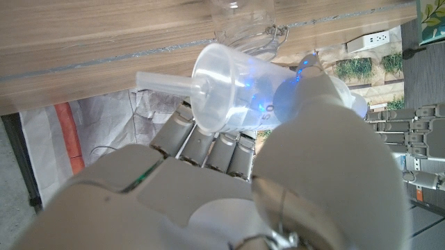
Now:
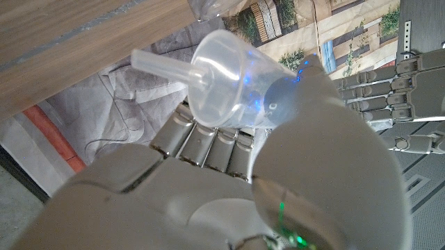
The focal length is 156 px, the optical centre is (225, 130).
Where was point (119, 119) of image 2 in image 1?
[131, 132]
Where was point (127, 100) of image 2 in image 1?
[145, 118]
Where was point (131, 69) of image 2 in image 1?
[157, 93]
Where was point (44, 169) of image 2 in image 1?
[47, 161]
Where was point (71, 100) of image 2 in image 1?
[98, 106]
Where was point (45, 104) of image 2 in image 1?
[75, 104]
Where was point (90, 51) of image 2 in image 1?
[131, 71]
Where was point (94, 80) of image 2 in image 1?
[123, 94]
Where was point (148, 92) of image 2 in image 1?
[165, 116]
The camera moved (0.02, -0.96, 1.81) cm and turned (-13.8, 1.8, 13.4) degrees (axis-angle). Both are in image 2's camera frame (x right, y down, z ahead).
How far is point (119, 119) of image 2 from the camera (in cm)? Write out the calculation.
In image 1: (131, 132)
Lens distortion: small
With the camera's turn undone = (131, 132) rotated by (13.8, -1.8, -13.4) degrees = (122, 117)
Parallax in x = 122 − 119 = 3 px, too small to triangulate
Estimated depth ≈ 51.3 cm
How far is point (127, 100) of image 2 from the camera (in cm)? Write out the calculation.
In image 1: (145, 118)
Lens distortion: small
With the camera's turn undone = (145, 118) rotated by (13.8, -1.8, -13.4) degrees = (131, 100)
Parallax in x = 131 − 127 = 4 px, too small to triangulate
Estimated depth ≈ 50.7 cm
